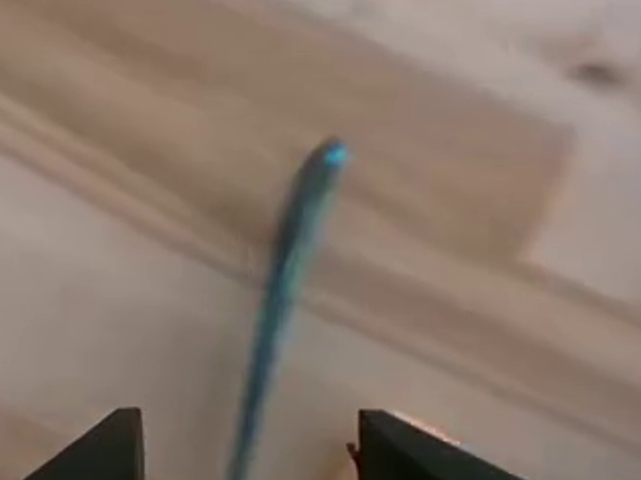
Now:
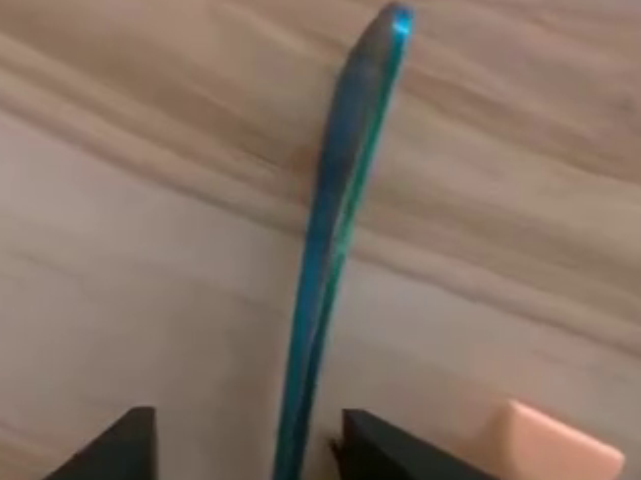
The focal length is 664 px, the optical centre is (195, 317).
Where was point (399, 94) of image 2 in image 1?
[335, 196]
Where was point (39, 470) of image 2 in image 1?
[59, 443]
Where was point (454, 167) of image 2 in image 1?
[369, 247]
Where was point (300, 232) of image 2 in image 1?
[258, 285]
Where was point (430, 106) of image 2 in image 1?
[355, 203]
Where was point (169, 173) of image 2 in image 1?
[170, 236]
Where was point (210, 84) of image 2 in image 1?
[203, 176]
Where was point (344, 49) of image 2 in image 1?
[298, 160]
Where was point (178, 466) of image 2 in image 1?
[160, 446]
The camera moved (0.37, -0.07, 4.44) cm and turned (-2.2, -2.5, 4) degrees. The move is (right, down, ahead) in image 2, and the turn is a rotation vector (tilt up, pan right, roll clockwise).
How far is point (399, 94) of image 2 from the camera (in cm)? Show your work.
Match in image 1: (335, 196)
Lens distortion: small
With the camera's turn undone = (335, 196) rotated by (2.2, 2.5, -4) degrees = (357, 157)
Parallax in y = 157 − 94 = 63 px
Pixels from centre = 157 − 317 = -160 px
Depth = (focal length × move down − pixels from centre × move ahead) ÷ parallax = (664 × (-0.07) − (-160) × 4.44) ÷ 63 = (-46.48 − (-710.4)) ÷ 63 = 663.92 ÷ 63 = 10.5 cm
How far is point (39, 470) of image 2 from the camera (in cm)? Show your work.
Match in image 1: (59, 443)
Lens distortion: small
With the camera's turn undone = (59, 443) rotated by (2.2, 2.5, -4) degrees = (98, 424)
Parallax in x = 98 − 39 = 59 px
Pixels from centre = 98 − 195 = -97 px
Depth = (focal length × move right − pixels from centre × move ahead) ÷ parallax = (664 × 0.37 − (-97) × 4.44) ÷ 59 = (245.68 − (-430.68)) ÷ 59 = 676.36 ÷ 59 = 11.5 cm
